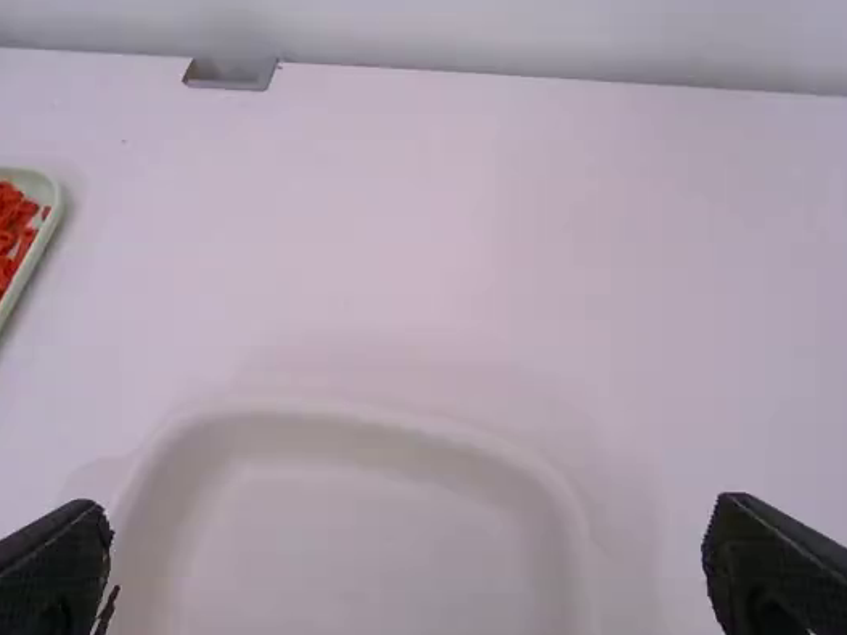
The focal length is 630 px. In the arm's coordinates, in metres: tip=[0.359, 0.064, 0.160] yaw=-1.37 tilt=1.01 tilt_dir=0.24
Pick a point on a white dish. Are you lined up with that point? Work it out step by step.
White dish: at (359, 553)
Where the gripper would land if lowered straight down: (439, 634)
Offset right in the picture ≈ -0.033 m
Offset up in the picture ≈ 0.031 m
Picture right, in the arm's axes = (cos(yaw), sin(yaw)) = (cos(-1.37), sin(-1.37)) = (0.199, -0.980)
Picture up, in the arm's axes = (-sin(yaw), cos(yaw)) = (0.980, 0.199)
Move = offset right · picture right + offset up · picture up = -0.033 · (0.199, -0.980) + 0.031 · (0.980, 0.199) = (0.024, 0.039) m
Goal = tip + move = (0.359, 0.064) + (0.024, 0.039) = (0.383, 0.103) m
Length of the move = √(0.024² + 0.039²) = 0.046 m
Lined up (within 0.02 m)? 0.046 ≥ 0.02, so no
